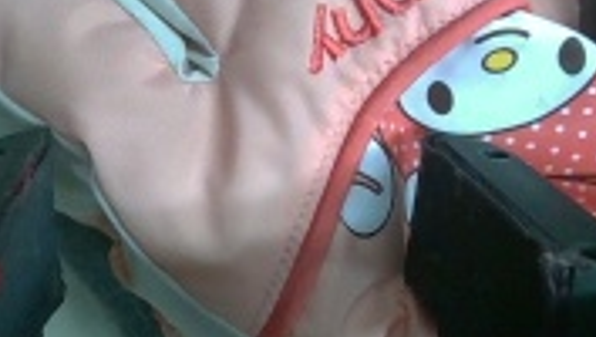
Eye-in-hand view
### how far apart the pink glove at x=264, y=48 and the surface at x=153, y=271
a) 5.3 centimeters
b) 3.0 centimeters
b)

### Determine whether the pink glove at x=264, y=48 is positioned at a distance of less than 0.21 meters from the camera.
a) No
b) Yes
b)

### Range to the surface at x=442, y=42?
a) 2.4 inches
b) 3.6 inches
b)

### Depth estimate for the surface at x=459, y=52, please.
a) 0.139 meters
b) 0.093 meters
b)

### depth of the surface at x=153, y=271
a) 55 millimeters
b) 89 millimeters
b)

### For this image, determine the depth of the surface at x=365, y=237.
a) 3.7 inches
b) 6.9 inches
a)

